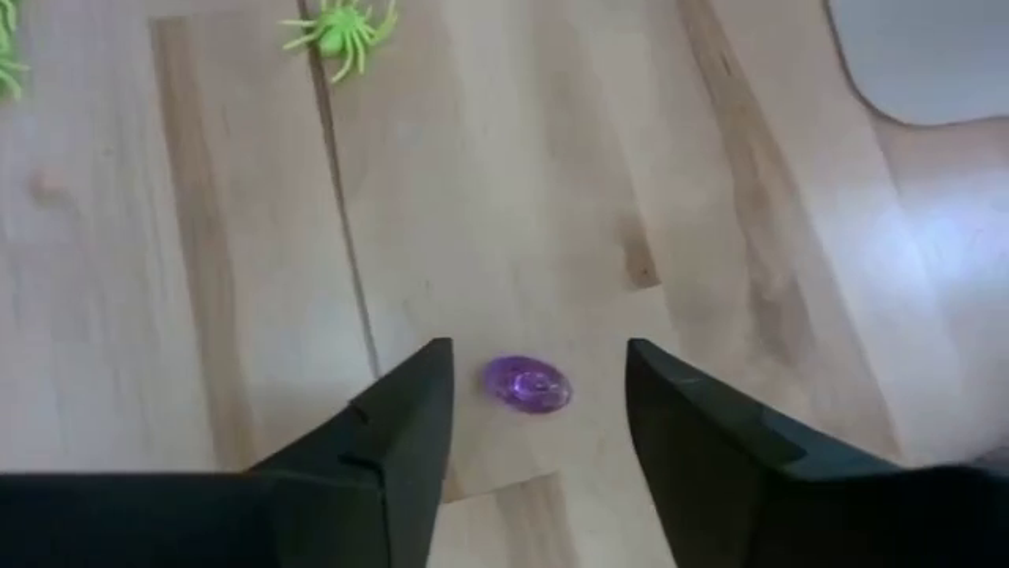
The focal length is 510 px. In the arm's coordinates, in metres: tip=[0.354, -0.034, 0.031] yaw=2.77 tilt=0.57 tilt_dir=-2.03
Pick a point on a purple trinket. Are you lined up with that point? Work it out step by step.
Purple trinket: pixel (524, 381)
Going straight down, the gripper lands at: (532, 373)
Error right in the picture ~ -0.002 m
Error up in the picture ~ -0.002 m
Picture right, in the arm's axes = (cos(yaw), sin(yaw)) = (cos(2.77), sin(2.77)) = (-0.932, 0.363)
Picture up, in the arm's axes = (-sin(yaw), cos(yaw)) = (-0.363, -0.932)
Move = error right * picture right + error up * picture up = -0.002 * (-0.932, 0.363) + (-0.002) * (-0.363, -0.932) = (0.003, 0.001) m
Target = tip + move = (0.354, -0.034) + (0.003, 0.001) = (0.357, -0.033) m
Distance to move = sqrt(0.003**2 + 0.001**2) = 0.003 m
Lined up (within 0.02 m)? 0.003 < 0.02, so yes
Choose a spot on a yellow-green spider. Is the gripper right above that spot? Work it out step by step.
Yellow-green spider: pixel (344, 37)
Going straight down, the gripper lands at: (532, 373)
Error right in the picture ~ -0.056 m
Error up in the picture ~ 0.099 m
Picture right, in the arm's axes = (cos(yaw), sin(yaw)) = (cos(2.77), sin(2.77)) = (-0.932, 0.363)
Picture up, in the arm's axes = (-sin(yaw), cos(yaw)) = (-0.363, -0.932)
Move = error right * picture right + error up * picture up = -0.056 * (-0.932, 0.363) + 0.099 * (-0.363, -0.932) = (0.016, -0.113) m
Target = tip + move = (0.354, -0.034) + (0.016, -0.113) = (0.370, -0.147) m
Distance to move = sqrt(0.016**2 + (-0.113)**2) = 0.114 m
Lined up (within 0.02 m)? 0.114 >= 0.02, so no
